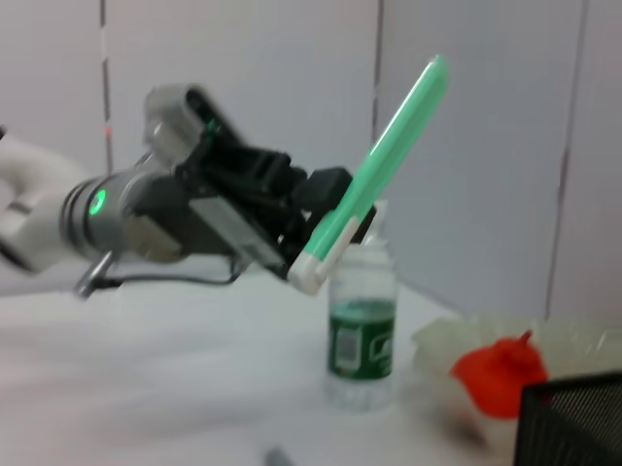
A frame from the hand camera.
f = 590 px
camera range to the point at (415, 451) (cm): 46
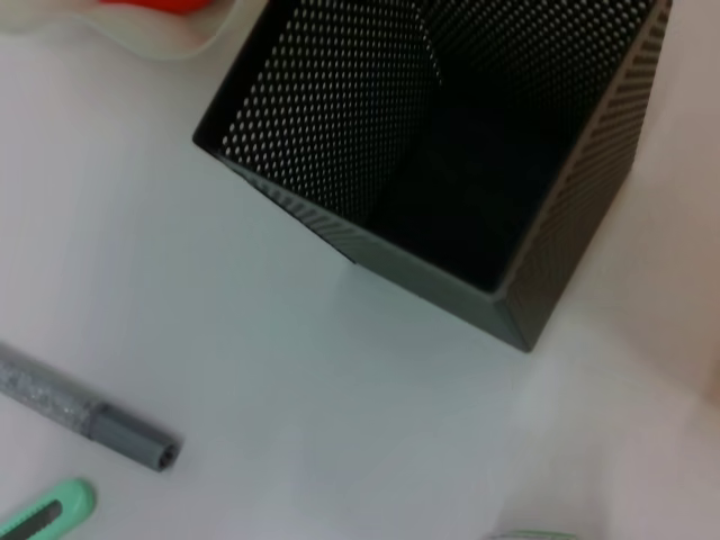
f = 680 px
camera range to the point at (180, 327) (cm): 26
